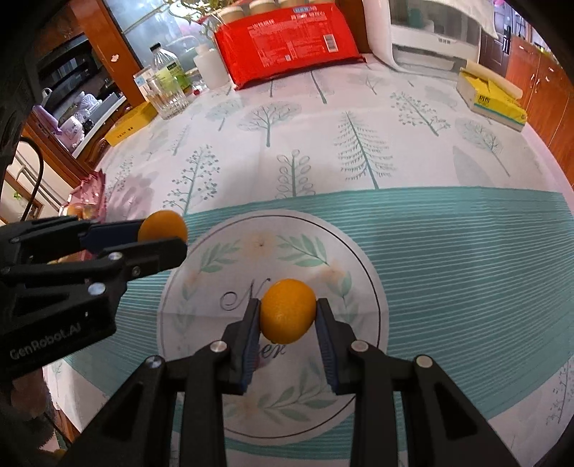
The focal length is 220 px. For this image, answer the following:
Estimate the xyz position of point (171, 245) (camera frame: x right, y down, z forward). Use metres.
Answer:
(-0.065, -0.001, 0.111)

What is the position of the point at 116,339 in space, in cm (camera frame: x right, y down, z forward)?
(-19.8, 10.6, 17.9)

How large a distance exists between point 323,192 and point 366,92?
235 millimetres

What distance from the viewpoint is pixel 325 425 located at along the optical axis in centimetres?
11.6

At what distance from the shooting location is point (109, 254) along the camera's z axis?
77mm

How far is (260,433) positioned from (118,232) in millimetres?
174

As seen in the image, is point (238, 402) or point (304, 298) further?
point (238, 402)

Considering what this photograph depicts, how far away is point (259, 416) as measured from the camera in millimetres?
127

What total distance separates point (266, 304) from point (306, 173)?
152 millimetres

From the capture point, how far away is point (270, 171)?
0.749 ft

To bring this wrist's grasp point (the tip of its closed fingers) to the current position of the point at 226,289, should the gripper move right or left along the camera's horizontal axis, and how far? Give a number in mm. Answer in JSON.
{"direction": "left", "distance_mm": 53}

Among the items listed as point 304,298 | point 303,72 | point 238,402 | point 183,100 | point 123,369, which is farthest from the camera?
point 183,100

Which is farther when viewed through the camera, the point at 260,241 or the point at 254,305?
the point at 260,241

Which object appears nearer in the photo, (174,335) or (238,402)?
(238,402)

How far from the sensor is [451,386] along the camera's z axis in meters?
0.048

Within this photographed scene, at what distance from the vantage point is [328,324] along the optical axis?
0.093 meters

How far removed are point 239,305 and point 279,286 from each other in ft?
0.229

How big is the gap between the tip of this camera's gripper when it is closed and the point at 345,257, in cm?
6.6

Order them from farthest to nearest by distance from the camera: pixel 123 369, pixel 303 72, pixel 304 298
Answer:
pixel 303 72 → pixel 123 369 → pixel 304 298

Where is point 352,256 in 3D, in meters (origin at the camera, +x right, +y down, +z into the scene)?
(0.051, 0.007, 0.168)

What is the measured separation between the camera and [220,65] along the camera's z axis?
37.6cm

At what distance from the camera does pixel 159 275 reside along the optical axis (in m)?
0.201

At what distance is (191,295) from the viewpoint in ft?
0.601

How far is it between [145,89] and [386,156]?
0.707 meters

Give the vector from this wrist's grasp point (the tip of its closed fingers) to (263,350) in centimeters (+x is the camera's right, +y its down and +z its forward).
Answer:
(-1.9, 4.1, 2.2)

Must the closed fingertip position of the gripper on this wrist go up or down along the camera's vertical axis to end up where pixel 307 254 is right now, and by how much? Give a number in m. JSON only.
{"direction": "up", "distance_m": 0.031}

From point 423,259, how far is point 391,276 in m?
0.033
